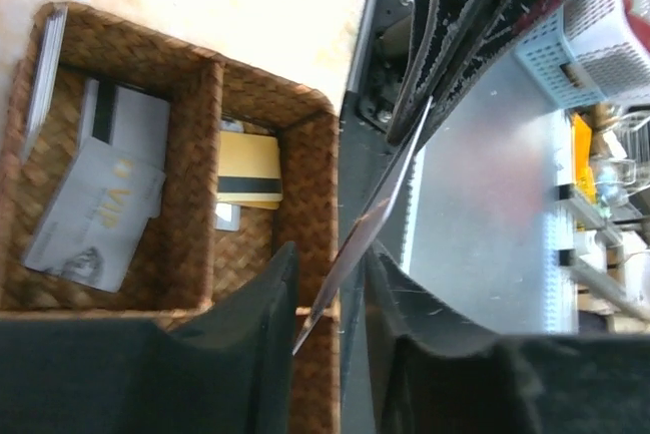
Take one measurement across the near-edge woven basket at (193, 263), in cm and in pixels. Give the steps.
True size ≈ 19.4 cm
Edge pixels: (1, 155), (336, 217)
Size in the image = √((336 - 1)² + (217 - 155)²) = 341 px
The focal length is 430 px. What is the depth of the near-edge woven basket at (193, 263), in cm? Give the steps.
Distance from the camera = focal length · true size / size in the image = 430 · 19.4 / 341 = 24.5 cm
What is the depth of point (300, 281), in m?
0.321
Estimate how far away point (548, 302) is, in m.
0.692
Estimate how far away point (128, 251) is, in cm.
27.8
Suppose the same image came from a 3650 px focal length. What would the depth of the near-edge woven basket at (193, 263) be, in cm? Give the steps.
Distance from the camera = focal length · true size / size in the image = 3650 · 19.4 / 341 = 207.7 cm
